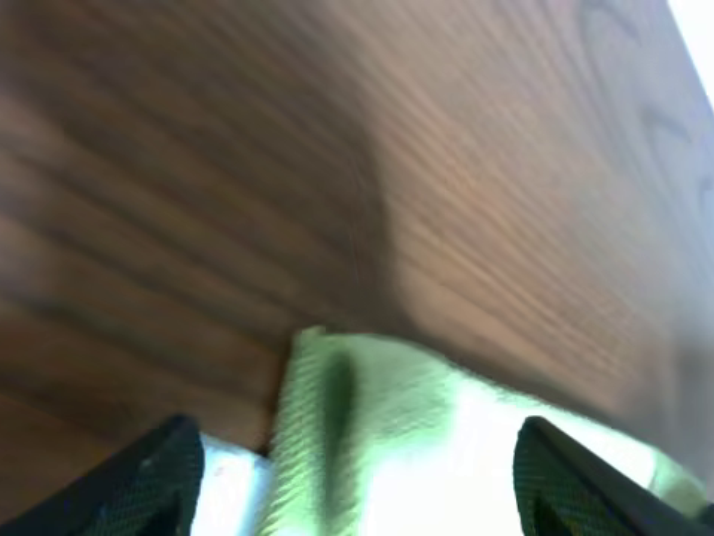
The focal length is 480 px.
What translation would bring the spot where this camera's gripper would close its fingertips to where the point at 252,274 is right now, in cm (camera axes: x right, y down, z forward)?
(-2.5, -3.2, 2.9)

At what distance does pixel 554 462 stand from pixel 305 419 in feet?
0.24

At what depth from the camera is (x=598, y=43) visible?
263 mm

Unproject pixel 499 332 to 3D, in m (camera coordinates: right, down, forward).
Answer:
(0.059, 0.027, 0.202)

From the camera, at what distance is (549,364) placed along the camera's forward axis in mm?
233

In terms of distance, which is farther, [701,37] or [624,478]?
[701,37]

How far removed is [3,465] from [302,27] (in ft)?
0.41

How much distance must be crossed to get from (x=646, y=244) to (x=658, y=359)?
8.5cm

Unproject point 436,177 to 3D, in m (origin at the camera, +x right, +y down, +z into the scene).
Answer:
(0.028, -0.032, 0.173)

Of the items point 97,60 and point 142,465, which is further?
point 97,60

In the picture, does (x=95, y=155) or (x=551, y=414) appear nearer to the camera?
(x=95, y=155)

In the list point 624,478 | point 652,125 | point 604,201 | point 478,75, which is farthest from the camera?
point 652,125

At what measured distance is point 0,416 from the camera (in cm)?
8.9

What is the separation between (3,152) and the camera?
88 millimetres

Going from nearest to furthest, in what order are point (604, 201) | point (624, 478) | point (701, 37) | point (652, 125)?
point (624, 478) → point (604, 201) → point (652, 125) → point (701, 37)

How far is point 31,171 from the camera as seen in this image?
0.300 ft

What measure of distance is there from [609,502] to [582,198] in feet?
0.72

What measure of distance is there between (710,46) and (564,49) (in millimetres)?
255

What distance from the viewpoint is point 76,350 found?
9.7 centimetres

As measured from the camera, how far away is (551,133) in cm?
22.9

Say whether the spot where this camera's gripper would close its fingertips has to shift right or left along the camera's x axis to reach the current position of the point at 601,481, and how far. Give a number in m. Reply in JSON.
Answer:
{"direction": "right", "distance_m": 0.036}

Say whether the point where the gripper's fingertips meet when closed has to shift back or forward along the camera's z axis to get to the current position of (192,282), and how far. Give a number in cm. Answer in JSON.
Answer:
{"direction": "forward", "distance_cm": 1.8}

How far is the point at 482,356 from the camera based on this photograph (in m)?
0.20

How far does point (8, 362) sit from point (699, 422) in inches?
19.92

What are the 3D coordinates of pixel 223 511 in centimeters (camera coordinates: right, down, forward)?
(-3.3, 6.0, 11.9)

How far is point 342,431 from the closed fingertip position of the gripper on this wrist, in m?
0.05

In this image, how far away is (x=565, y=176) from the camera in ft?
0.79
